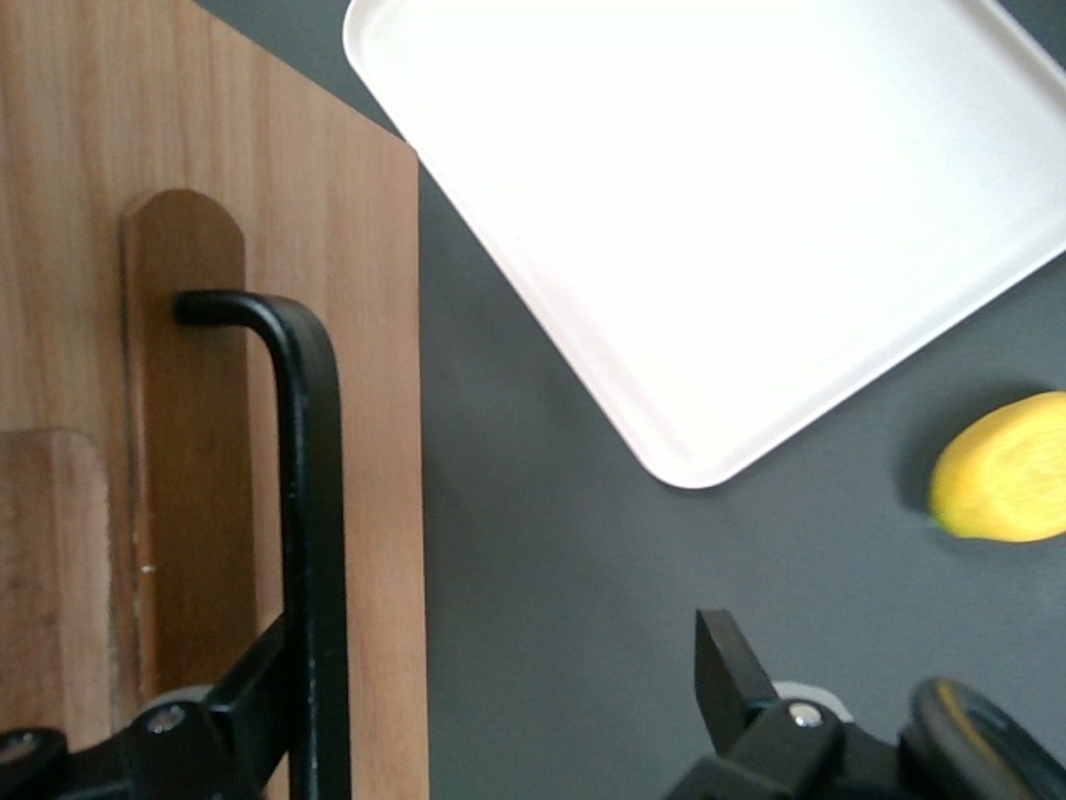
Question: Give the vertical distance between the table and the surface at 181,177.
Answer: Around 26.9 cm

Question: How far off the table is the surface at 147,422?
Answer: Around 28.3 cm

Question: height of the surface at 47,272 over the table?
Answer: Around 29.8 cm

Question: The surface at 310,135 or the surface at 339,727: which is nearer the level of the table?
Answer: The surface at 310,135

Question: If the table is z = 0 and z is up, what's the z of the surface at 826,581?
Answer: Around 0.0 cm

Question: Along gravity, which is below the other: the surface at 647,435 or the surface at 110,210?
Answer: The surface at 647,435

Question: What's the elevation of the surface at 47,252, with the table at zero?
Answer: Around 29.7 cm

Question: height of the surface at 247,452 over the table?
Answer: Around 25.8 cm

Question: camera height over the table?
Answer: Around 37.4 cm

